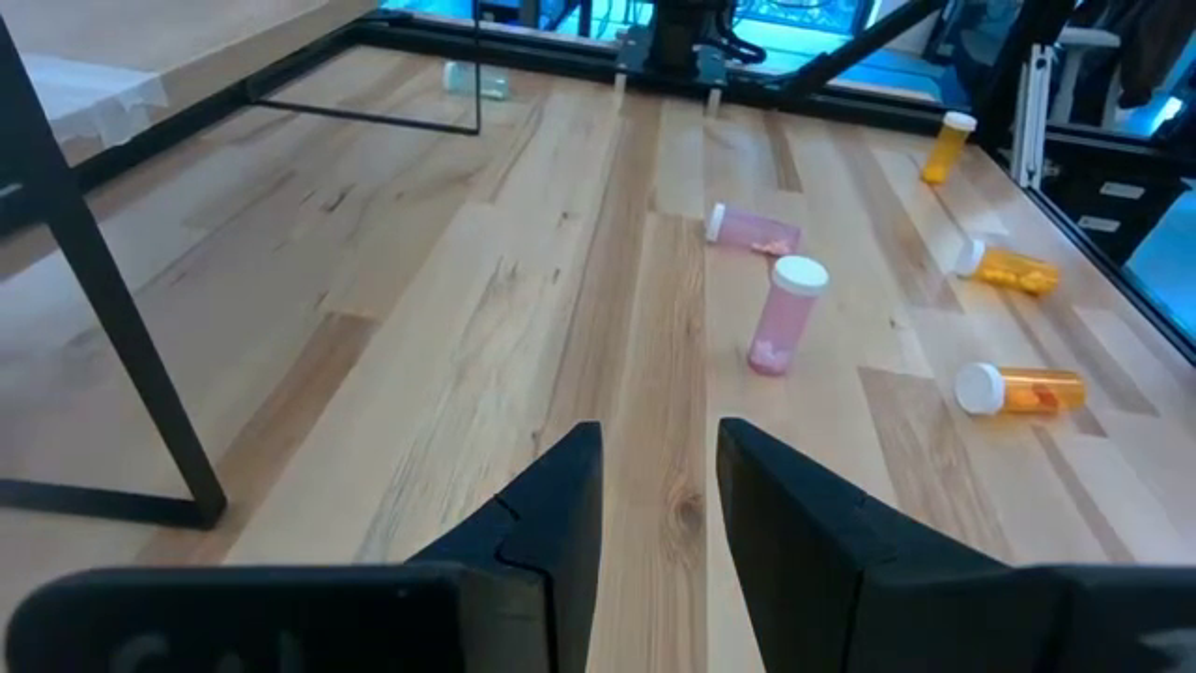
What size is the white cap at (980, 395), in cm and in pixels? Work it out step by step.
Actual size ≈ 2.7 cm
Edge pixels: (980, 363), (980, 414)
Apparent size = 414 - 363 = 51 px
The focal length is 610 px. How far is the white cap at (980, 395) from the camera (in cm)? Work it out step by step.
Depth = focal length × actual size / apparent size = 610 × 2.7 / 51 = 32.3 cm
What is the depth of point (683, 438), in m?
0.286
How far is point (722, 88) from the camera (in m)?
0.667
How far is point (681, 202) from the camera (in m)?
0.480
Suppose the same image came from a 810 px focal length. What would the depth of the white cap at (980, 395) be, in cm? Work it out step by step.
Depth = focal length × actual size / apparent size = 810 × 2.7 / 51 = 42.9 cm
